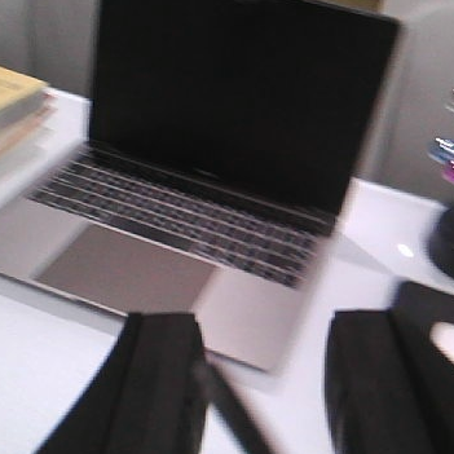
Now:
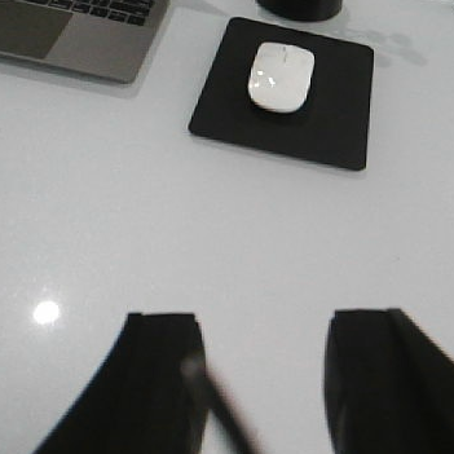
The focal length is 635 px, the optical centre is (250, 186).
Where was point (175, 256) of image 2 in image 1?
out of view
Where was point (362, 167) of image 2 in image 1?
out of view
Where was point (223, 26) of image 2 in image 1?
[387, 290]
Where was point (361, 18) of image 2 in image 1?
out of view
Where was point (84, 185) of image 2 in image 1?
out of view
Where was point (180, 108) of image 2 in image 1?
hidden
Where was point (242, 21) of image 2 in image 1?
[410, 285]
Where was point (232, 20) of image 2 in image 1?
[398, 283]
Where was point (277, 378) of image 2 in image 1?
out of view
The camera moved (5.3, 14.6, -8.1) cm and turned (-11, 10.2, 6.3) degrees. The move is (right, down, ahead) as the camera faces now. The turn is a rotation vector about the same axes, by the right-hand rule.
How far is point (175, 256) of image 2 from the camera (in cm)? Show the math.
Same point in image 1: out of view, so can't triangulate
Depth by eye: about 47.3 cm
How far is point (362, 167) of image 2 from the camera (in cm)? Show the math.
Same point in image 1: out of view, so can't triangulate
Depth by eye: about 56.9 cm
